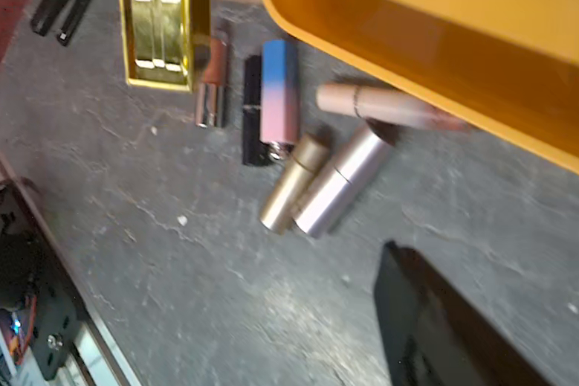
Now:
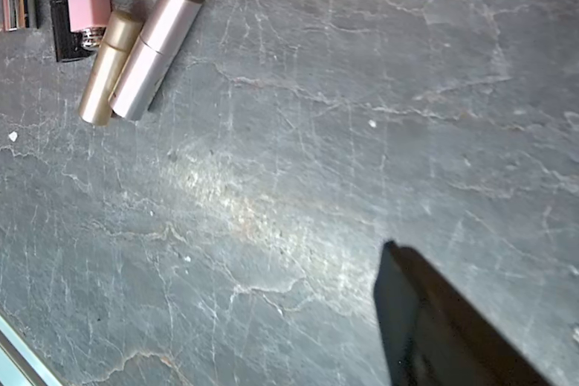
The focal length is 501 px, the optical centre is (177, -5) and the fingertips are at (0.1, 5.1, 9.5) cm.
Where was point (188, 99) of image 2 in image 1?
[369, 231]
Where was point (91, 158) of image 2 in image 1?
[259, 262]
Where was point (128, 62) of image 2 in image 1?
[315, 183]
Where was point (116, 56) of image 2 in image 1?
[302, 174]
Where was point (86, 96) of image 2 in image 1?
[268, 203]
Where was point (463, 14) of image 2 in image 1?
out of view
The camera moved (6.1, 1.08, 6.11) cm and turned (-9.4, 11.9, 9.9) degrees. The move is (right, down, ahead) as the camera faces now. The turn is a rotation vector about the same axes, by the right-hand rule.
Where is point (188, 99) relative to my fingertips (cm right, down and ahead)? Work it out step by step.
In image 1: (369, 231)
Lens distortion: small
Without the rotation = (369, 231) rotated by (9.4, -11.9, -9.9) degrees = (277, 103)
Shift in x = 277 - 188 = 89 px
Pixels from centre = 277 - 177 = 100 px
Depth = (focal length * move right - pixels from centre * move ahead) / shift = (501 * 6.1 - 100 * 6.11) / 89 = (3056.1 - 611) / 89 = 2445.1 / 89 = 27.5 cm
Right of the camera ~ 0.6 cm
Down from the camera ~ 5.3 cm
Offset = (right, down, depth) - fingertips = (0.6, 5.3, 27.5) - (0.1, 5.1, 9.5) = (0.5, 0.2, 18.0) cm
Is that point where the fingertips would close? no
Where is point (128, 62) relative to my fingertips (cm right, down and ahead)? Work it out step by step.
In image 1: (315, 183)
Lens distortion: small
Without the rotation = (315, 183) rotated by (9.4, -11.9, -9.9) degrees = (225, 73)
Shift in x = 225 - 128 = 97 px
Pixels from centre = 225 - 177 = 48 px
Depth = (focal length * move right - pixels from centre * move ahead) / shift = (501 * 6.1 - 48 * 6.11) / 97 = (3056.1 - 293.28) / 97 = 2762.82 / 97 = 28.5 cm
Right of the camera ~ -2.8 cm
Down from the camera ~ 3.6 cm
Offset = (right, down, depth) - fingertips = (-2.8, 3.6, 28.5) - (0.1, 5.1, 9.5) = (-2.9, -1.5, 19.0) cm
Is that point where the fingertips would close? no
